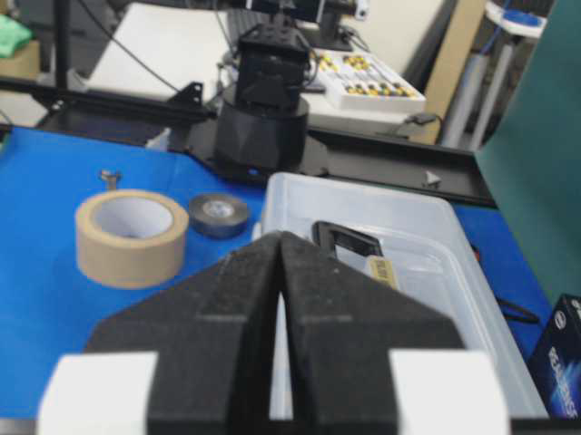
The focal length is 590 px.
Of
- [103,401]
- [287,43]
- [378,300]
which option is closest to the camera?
[103,401]

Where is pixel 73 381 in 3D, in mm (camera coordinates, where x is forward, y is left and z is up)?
(71, 26, -19)

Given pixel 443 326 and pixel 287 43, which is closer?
pixel 443 326

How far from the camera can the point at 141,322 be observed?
8.7 centimetres

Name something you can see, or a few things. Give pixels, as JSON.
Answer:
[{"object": "box", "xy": [408, 236]}]

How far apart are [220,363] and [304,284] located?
32mm

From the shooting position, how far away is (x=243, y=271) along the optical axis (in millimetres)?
116

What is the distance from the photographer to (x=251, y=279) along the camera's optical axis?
0.112 metres

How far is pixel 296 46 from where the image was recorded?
691mm

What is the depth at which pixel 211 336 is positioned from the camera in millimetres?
83

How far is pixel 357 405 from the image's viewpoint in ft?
0.235

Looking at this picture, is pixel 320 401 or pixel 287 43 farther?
pixel 287 43

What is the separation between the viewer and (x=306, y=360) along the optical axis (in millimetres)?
80

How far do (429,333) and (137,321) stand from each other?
43 mm

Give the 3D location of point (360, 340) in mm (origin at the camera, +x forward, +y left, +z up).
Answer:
(82, -10, -16)

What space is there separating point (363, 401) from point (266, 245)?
0.071 metres

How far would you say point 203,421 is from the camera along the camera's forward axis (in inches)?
2.82
